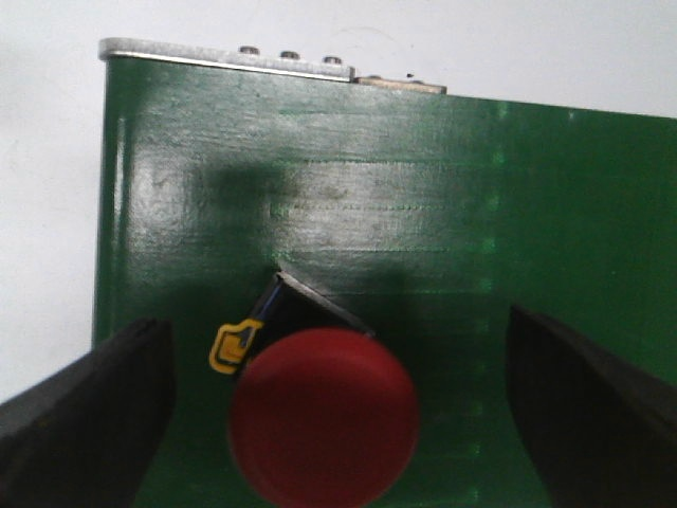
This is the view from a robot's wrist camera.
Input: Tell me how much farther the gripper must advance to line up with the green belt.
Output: 7.3 centimeters.
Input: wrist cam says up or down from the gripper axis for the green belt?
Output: Up.
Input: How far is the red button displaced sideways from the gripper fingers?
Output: 0.3 centimeters left.
